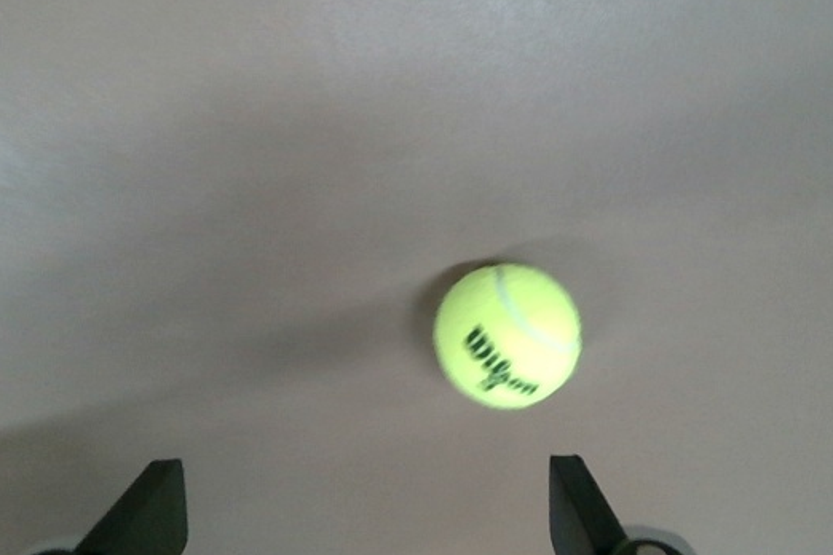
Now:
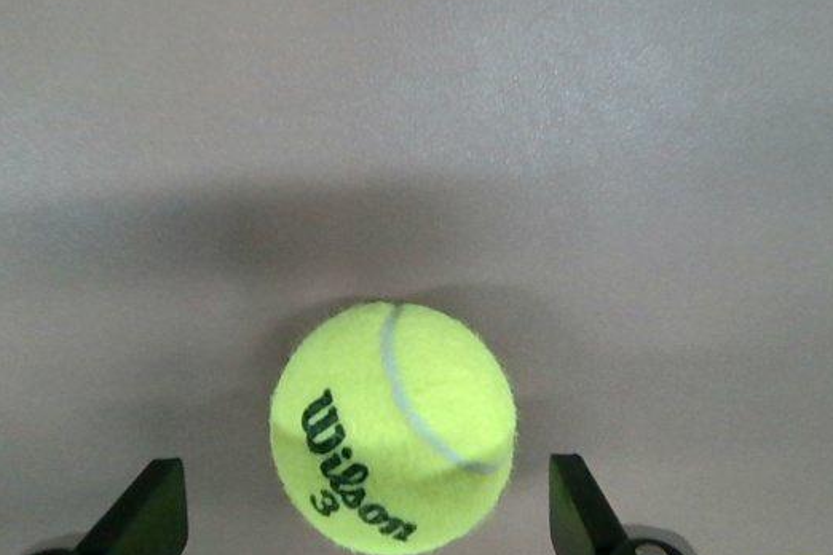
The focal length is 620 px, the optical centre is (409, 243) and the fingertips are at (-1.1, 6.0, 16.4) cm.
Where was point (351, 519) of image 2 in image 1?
[502, 389]
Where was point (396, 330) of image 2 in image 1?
[505, 285]
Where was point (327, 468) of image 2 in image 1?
[485, 366]
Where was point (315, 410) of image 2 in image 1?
[472, 337]
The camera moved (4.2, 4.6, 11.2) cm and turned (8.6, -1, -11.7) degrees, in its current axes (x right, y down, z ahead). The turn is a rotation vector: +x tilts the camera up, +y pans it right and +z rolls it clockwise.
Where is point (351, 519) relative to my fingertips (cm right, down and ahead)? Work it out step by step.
Same point in image 1: (502, 389)
Lens distortion: small
Corrected for the turn = (502, 389) rotated by (-8.6, 1, 11.7) degrees = (475, 510)
Shift in x = 475 - 351 = 124 px
Pixels from centre = 475 - 409 = 66 px
Depth = (focal length · move right - pixels from centre · move ahead) / shift = (620 · 4.2 - 66 · 11.2) / 124 = (2604 - 739.2) / 124 = 1864.8 / 124 = 15.0 cm
Right of the camera = (x - centre x) · depth / focal length = (351 - 409) · 15.0 / 620 = -1.4 cm
Down from the camera = (y - centre y) · depth / focal length = (519 - 243) · 15.0 / 620 = 6.7 cm
Offset = (right, down, depth) - fingertips = (-1.4, 6.7, 15.0) - (-1.1, 6.0, 16.4) = (-0.3, 0.7, -1.4) cm
Between the fingers? yes
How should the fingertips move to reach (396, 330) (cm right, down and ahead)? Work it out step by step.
Same point in image 1: (505, 285)
Lens distortion: small
Corrected for the turn = (505, 285) rotated by (-8.6, 1, 11.7) degrees = (498, 400)
Shift in x = 498 - 396 = 102 px
Pixels from centre = 498 - 409 = 89 px
Depth = (focal length · move right - pixels from centre · move ahead) / shift = (620 · 4.2 - 89 · 11.2) / 102 = (2604 - 996.8) / 102 = 1607.2 / 102 = 15.8 cm
Right of the camera = (x - centre x) · depth / focal length = (396 - 409) · 15.8 / 620 = -0.3 cm
Down from the camera = (y - centre y) · depth / focal length = (330 - 243) · 15.8 / 620 = 2.2 cm
Offset = (right, down, depth) - fingertips = (-0.3, 2.2, 15.8) - (-1.1, 6.0, 16.4) = (0.8, -3.8, -0.6) cm
Between the fingers? no
